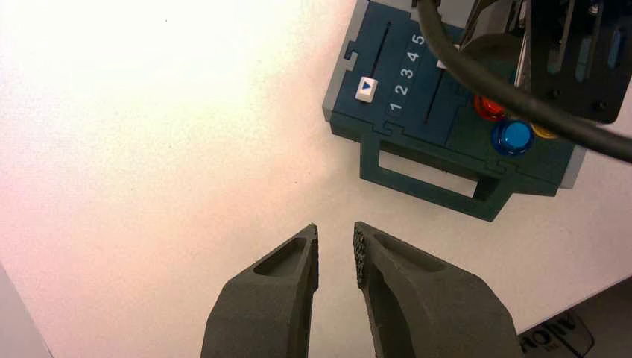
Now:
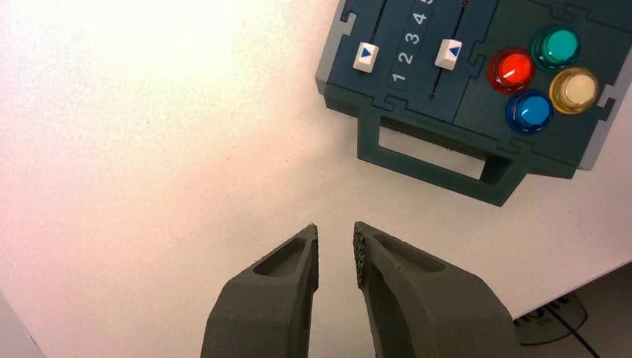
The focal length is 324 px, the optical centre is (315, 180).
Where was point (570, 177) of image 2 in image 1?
[553, 195]
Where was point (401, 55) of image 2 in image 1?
[397, 87]
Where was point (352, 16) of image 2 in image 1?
[355, 54]
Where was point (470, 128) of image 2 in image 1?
[460, 151]
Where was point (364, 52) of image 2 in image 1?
[365, 85]
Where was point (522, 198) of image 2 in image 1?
[516, 218]
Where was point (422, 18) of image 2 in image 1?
[415, 56]
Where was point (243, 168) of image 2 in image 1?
[255, 189]
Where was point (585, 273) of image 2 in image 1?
[580, 290]
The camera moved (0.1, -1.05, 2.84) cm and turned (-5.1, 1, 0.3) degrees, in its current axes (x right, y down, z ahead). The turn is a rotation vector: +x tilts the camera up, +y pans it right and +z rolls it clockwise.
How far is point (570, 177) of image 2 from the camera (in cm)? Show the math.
Same point in image 1: (553, 195)
Lens distortion: small
Corrected for the turn = (553, 195) rotated by (5.1, -1, -0.3) degrees = (544, 165)
Shift in x = 544 - 570 = -26 px
Pixels from centre = 544 - 315 = 229 px
Depth = (focal length * move right - pixels from centre * move ahead) / shift = (324 * 0.1 - 229 * 2.84) / (-26) = (32.4 - 650.36) / (-26) = -617.96 / (-26) = 23.8 cm
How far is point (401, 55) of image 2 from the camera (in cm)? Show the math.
Same point in image 1: (397, 87)
Lens distortion: small
Corrected for the turn = (397, 87) rotated by (5.1, -1, -0.3) degrees = (393, 55)
Shift in x = 393 - 401 = -8 px, too small to triangulate
Estimated depth: about 24.1 cm
